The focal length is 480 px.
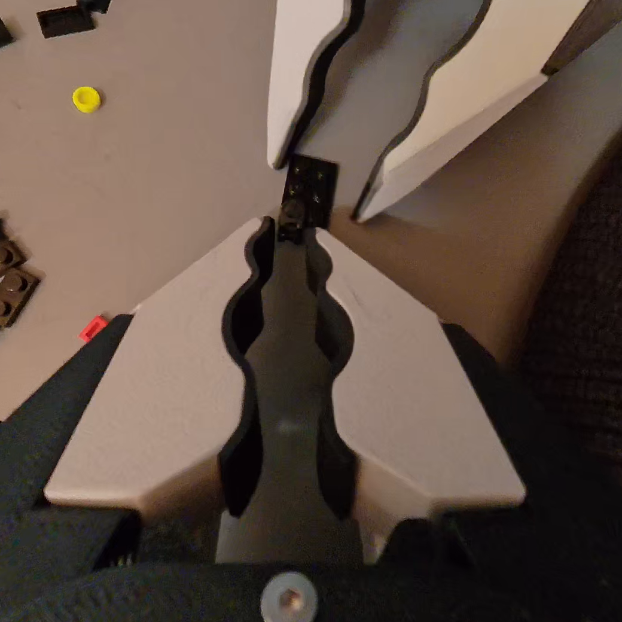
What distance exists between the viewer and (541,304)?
15.2cm

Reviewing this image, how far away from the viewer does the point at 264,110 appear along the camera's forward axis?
6.28 inches

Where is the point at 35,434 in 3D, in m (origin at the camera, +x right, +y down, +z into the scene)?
(-0.041, 0.018, 0.073)

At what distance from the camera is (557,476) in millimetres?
70

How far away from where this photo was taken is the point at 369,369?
0.086 metres

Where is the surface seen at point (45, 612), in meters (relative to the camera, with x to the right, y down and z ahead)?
(-0.027, 0.030, 0.051)

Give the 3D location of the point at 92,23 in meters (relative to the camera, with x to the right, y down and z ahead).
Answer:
(-0.072, -0.096, 0.150)

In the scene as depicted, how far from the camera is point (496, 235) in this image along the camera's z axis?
169 mm

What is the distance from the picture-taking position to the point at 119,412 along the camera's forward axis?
0.252ft

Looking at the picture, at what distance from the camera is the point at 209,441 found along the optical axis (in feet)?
0.239

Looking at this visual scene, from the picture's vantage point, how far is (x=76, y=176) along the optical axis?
0.145 meters

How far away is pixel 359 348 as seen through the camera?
0.295 ft
